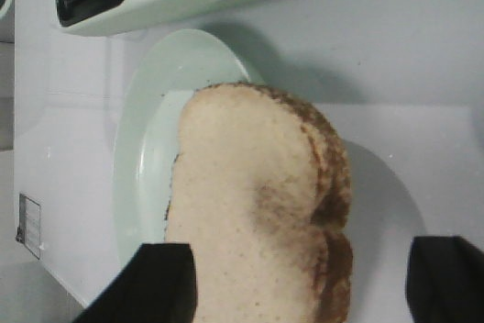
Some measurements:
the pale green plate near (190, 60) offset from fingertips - left 60 millimeters, up 30 millimeters, forward 152 millimeters
